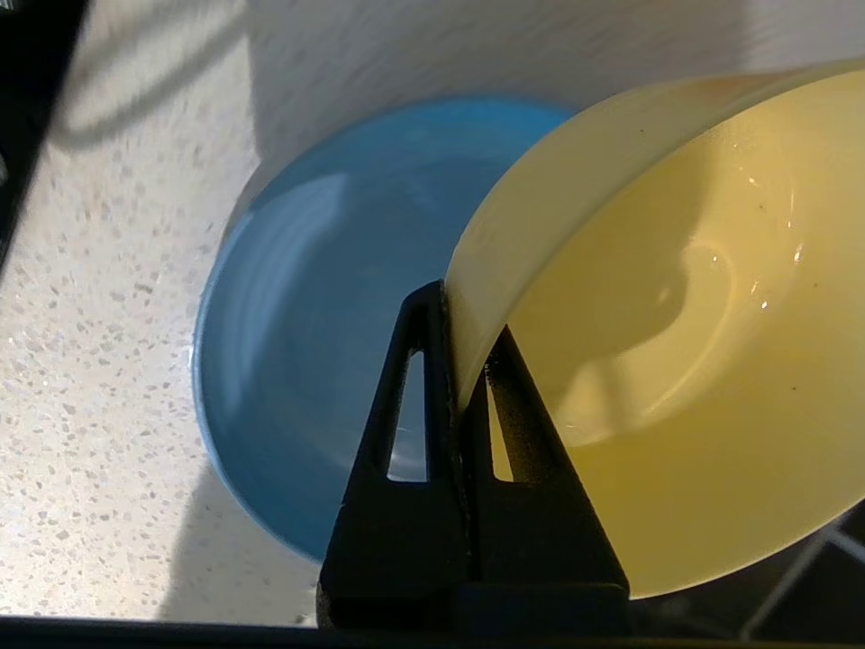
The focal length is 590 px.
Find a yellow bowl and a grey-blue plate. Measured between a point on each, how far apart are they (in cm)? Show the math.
Yellow bowl: pixel (710, 342), depth ≈ 16.1 cm
Grey-blue plate: pixel (314, 316), depth ≈ 23.1 cm
Gap in the image plane ≈ 11.8 cm
Depth gap = 23.1 − 16.1 = 7.0 cm
Total distance = √(gap in the image plane² + depth gap²) = √(11.8² + 7.0²) = 13.7 cm
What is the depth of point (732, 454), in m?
0.155
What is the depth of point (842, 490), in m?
0.138
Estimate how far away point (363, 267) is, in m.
0.227
